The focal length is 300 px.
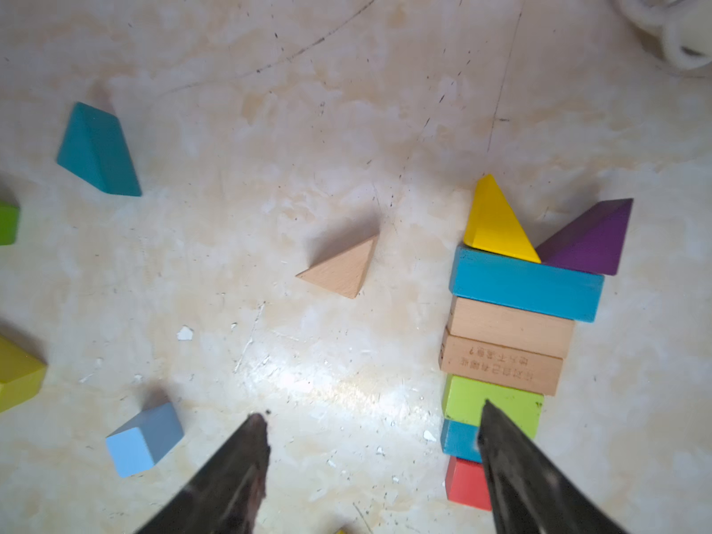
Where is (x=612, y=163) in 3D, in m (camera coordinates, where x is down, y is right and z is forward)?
(-0.063, 0.166, 0.181)

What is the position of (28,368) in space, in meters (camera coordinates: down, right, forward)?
(0.075, -0.258, 0.257)

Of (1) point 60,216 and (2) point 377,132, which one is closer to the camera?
(2) point 377,132

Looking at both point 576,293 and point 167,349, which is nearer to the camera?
point 576,293

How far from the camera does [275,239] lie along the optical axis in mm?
223

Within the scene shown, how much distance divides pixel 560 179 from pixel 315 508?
290 mm

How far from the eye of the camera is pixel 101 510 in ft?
0.90

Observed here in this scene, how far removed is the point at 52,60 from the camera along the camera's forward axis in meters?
0.23

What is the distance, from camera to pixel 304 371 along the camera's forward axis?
23.1cm

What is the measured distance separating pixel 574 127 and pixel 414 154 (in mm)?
104

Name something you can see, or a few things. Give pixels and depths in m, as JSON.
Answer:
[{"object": "yellow wedge", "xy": [494, 223], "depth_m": 0.170}, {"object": "purple wedge", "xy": [594, 239], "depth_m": 0.164}, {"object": "long teal brick", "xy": [525, 289], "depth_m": 0.184}]

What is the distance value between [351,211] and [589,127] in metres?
0.16

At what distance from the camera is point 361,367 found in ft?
0.73

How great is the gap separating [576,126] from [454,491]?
0.799 feet

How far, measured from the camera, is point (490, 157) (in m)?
0.19

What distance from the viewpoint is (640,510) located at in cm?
20.2

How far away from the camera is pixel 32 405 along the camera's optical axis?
0.898ft

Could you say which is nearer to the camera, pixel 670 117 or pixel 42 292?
pixel 670 117
